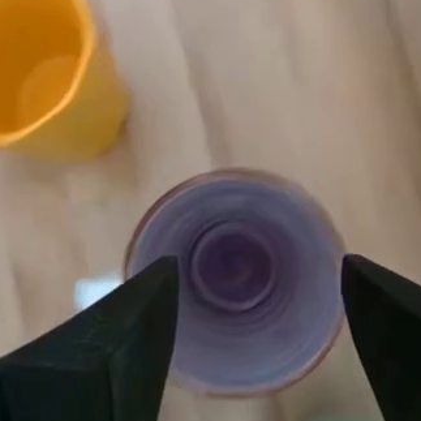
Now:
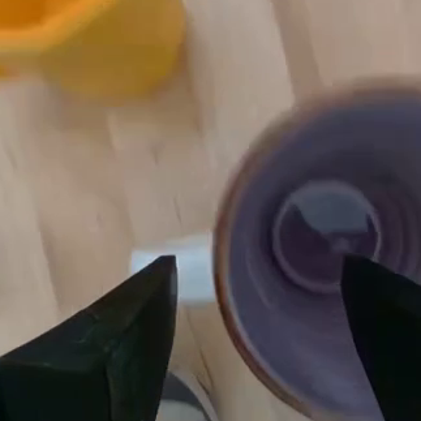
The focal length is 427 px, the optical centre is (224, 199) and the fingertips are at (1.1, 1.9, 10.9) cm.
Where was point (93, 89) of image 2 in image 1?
[54, 156]
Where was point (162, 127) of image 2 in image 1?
[107, 182]
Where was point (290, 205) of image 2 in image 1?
[204, 242]
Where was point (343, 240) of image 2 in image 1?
[246, 270]
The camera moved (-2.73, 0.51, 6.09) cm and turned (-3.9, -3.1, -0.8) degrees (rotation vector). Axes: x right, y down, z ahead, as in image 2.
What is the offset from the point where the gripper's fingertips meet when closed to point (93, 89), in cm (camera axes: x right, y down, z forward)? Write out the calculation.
In image 1: (54, 156)
Lens distortion: small
Corrected for the turn = (54, 156) rotated by (3.9, 3.1, 0.8) degrees = (80, 125)
Parallax in y = 125 - 89 = 36 px
Pixels from centre = 125 - 199 = -74 px
Depth = (focal length * move down - pixels from centre * move ahead) / parallax = (427 * 0.51 - (-74) * 6.09) / 36 = (217.77 - (-450.66)) / 36 = 668.43 / 36 = 18.6 cm
Right of the camera = (x - centre x) * depth / focal length = (93 - 224) * 18.6 / 427 = -5.7 cm
Down from the camera = (y - centre y) * depth / focal length = (89 - 199) * 18.6 / 427 = -4.8 cm
Offset = (right, down, depth) - fingertips = (-5.7, -4.8, 18.6) - (1.1, 1.9, 10.9) = (-6.8, -6.7, 7.7) cm
Between the fingers? no
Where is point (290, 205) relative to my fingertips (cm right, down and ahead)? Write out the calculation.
In image 1: (204, 242)
Lens distortion: small
Corrected for the turn = (204, 242) rotated by (3.9, 3.1, 0.8) degrees = (227, 213)
Parallax in x = 227 - 290 = -63 px
Pixels from centre = 227 - 224 = 3 px
Depth = (focal length * move right - pixels from centre * move ahead) / parallax = (427 * (-2.73) - 3 * 6.09) / (-63) = (-1165.71 - 18.27) / (-63) = -1183.98 / (-63) = 18.8 cm
Right of the camera = (x - centre x) * depth / focal length = (290 - 224) * 18.8 / 427 = 2.9 cm
Down from the camera = (y - centre y) * depth / focal length = (205 - 199) * 18.8 / 427 = 0.3 cm
Offset = (right, down, depth) - fingertips = (2.9, 0.3, 18.8) - (1.1, 1.9, 10.9) = (1.8, -1.6, 7.9) cm
Between the fingers? no
